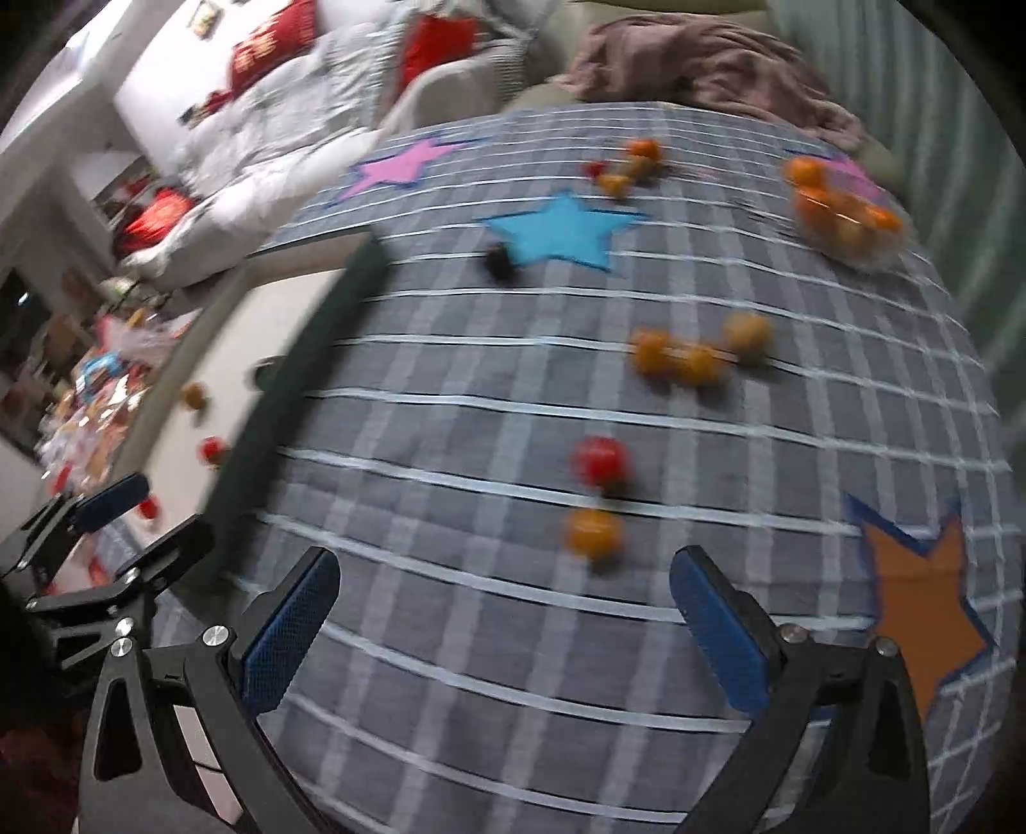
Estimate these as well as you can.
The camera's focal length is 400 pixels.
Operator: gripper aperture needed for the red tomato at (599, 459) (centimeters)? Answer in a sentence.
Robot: The estimated width of the red tomato at (599, 459) is 2.0 centimeters.
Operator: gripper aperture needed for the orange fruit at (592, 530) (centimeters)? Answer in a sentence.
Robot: The estimated width of the orange fruit at (592, 530) is 2.1 centimeters.
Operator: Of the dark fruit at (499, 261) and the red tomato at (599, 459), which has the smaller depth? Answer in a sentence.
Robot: Checking the dark fruit at (499, 261) against the red tomato at (599, 459), the one with less depth is the red tomato.
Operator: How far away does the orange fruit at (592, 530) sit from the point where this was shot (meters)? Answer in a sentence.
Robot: The orange fruit at (592, 530) lies at roughly 0.142 meters from the camera.
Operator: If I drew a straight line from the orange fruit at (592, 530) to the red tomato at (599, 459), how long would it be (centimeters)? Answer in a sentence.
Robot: The Euclidean distance from the orange fruit at (592, 530) to the red tomato at (599, 459) measures 2.9 centimeters.
